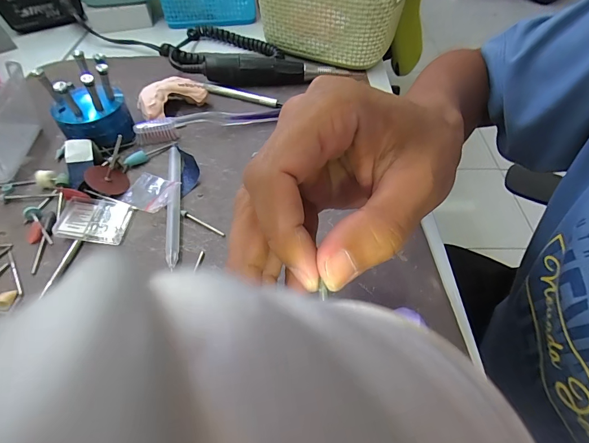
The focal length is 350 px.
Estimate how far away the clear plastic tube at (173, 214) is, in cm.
27.0
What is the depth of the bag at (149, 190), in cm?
27.3
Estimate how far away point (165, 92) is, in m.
0.331
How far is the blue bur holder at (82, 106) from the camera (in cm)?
29.9
